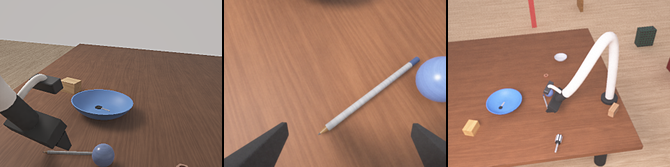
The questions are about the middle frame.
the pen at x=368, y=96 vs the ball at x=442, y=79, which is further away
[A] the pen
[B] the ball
A
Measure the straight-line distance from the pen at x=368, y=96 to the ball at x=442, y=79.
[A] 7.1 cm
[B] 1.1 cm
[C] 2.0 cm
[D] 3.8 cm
A
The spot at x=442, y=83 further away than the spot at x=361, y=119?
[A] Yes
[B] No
B
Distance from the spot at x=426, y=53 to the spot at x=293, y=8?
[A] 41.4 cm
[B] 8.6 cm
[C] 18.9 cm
C
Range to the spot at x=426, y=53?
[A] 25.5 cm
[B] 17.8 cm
B
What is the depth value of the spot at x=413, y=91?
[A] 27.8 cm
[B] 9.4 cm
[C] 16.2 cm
C
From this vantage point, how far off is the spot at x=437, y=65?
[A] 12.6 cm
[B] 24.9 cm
A
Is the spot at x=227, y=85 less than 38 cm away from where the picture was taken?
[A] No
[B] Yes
B
